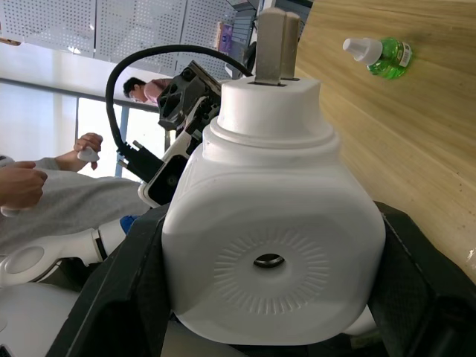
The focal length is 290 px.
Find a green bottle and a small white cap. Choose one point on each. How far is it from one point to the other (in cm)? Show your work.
Green bottle: at (387, 56), depth: about 33.1 cm
Small white cap: at (366, 50), depth: about 32.6 cm
Offset in the image plane: about 2.7 cm
Depth offset = 33.1 - 32.6 = 0.5 cm
Straight-line distance = sqrt(offset in the image plane^2 + depth offset^2) = sqrt(2.7^2 + 0.5^2) = 2.7 cm
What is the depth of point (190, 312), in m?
0.080
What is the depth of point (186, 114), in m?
0.226
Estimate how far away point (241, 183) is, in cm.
6.4
